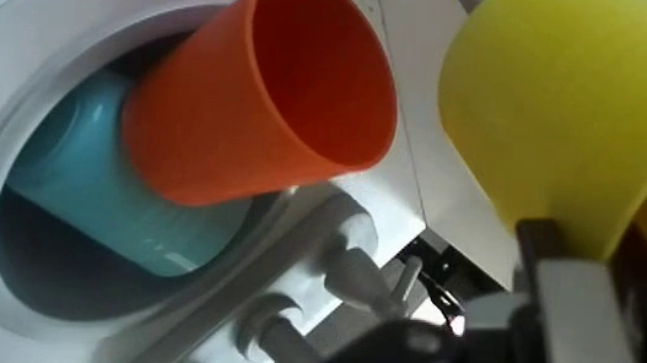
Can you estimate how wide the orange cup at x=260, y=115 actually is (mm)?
The orange cup at x=260, y=115: about 67 millimetres.
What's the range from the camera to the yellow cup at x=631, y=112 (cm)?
About 14.9 centimetres.
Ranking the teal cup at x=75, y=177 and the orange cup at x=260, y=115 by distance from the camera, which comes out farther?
Farther: the teal cup
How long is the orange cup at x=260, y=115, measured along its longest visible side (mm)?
Approximately 102 millimetres.
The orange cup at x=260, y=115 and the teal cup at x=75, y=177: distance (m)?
Approximately 0.098 metres.
